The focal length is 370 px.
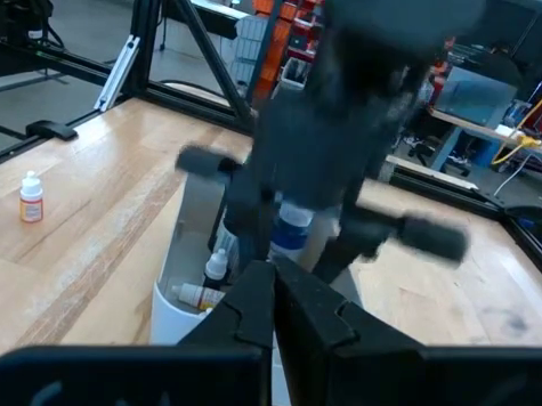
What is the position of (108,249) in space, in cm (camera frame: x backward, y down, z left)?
(-32.8, 4.3, 15.0)

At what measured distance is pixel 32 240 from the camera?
0.30 meters

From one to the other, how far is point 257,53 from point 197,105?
2.03 metres

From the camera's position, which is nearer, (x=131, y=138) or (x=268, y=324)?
(x=268, y=324)

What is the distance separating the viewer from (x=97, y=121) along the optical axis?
54.3 centimetres

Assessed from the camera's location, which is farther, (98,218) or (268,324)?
(98,218)

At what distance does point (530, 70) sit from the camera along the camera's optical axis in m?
3.59

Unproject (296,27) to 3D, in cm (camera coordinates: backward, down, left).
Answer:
(-220.5, -103.5, -14.3)

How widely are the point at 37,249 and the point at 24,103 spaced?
8.271 ft

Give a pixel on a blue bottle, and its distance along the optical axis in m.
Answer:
(293,228), 0.304 m

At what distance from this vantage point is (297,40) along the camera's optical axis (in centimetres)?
221.6

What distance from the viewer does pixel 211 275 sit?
30.4cm

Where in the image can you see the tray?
(171, 326)

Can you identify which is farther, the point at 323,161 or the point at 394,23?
the point at 323,161

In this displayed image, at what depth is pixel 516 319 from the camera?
450 millimetres

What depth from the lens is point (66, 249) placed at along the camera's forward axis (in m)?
0.31

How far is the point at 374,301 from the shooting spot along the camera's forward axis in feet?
1.29

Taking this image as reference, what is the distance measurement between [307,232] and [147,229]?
0.548 ft

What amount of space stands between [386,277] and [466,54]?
2276 mm
